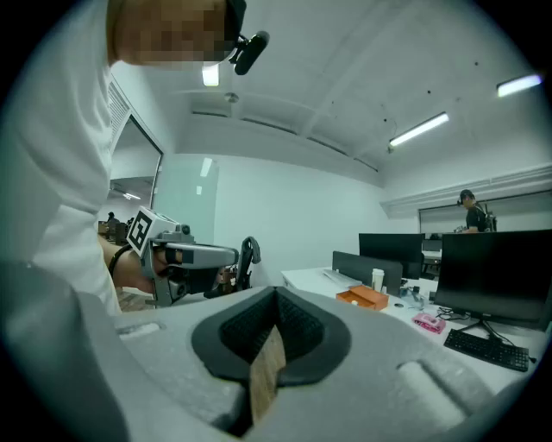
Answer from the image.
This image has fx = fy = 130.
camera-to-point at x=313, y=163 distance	2.7 m
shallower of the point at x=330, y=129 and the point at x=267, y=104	The point at x=267, y=104
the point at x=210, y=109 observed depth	2.1 m
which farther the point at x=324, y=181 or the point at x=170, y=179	The point at x=324, y=181
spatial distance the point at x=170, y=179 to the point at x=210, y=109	1.8 m
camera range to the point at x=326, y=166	2.8 m
